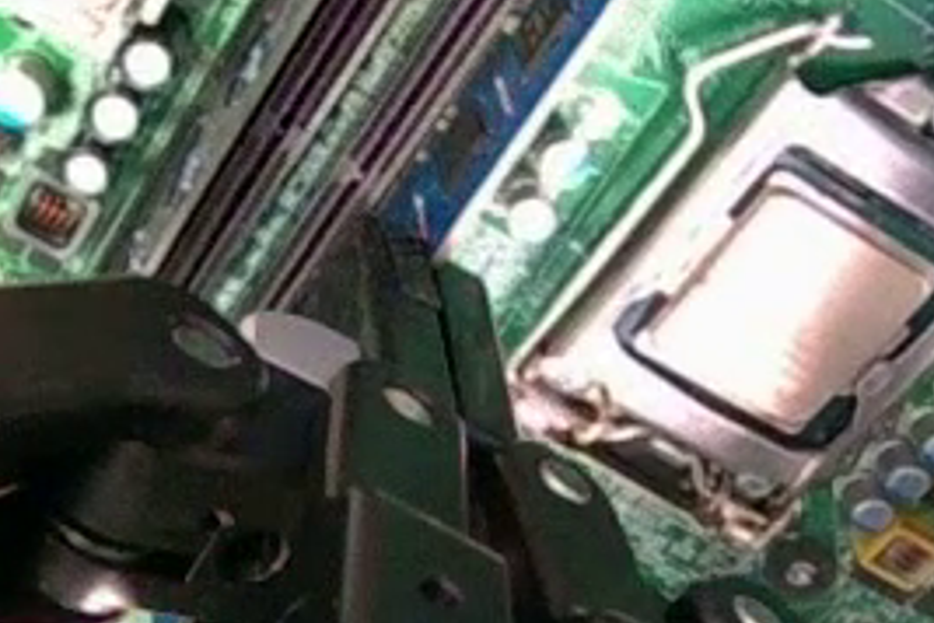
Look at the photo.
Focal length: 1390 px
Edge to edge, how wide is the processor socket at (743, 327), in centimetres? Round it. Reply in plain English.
The estimated width of the processor socket at (743, 327) is 6 centimetres.

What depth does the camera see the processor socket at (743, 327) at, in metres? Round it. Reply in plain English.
Seen from the camera, the processor socket at (743, 327) lies at a depth of 0.20 metres.

